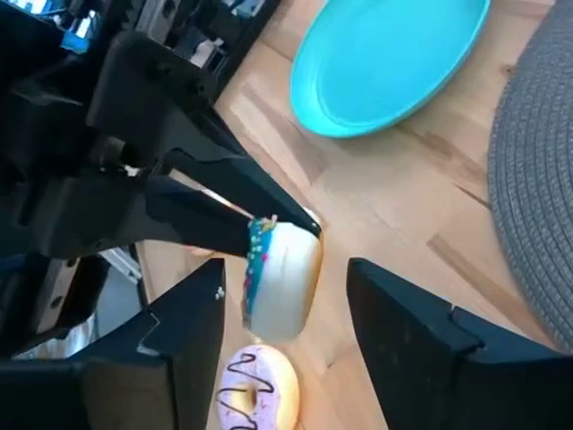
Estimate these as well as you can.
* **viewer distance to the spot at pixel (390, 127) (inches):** 13.3
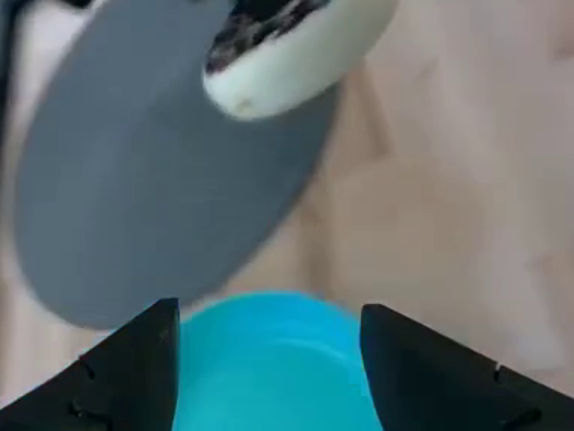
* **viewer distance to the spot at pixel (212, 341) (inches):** 11.5
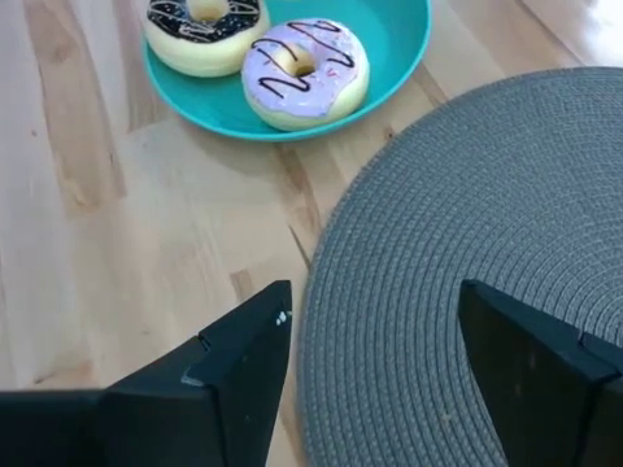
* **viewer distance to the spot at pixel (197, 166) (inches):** 11.2
